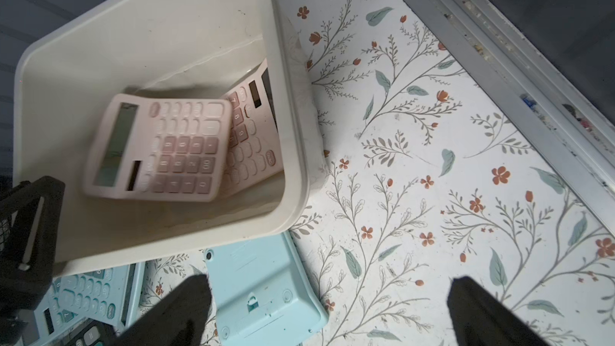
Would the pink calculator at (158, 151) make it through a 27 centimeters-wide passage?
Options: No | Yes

Yes

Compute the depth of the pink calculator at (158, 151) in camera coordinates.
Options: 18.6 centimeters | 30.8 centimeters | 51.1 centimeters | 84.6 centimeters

30.8 centimeters

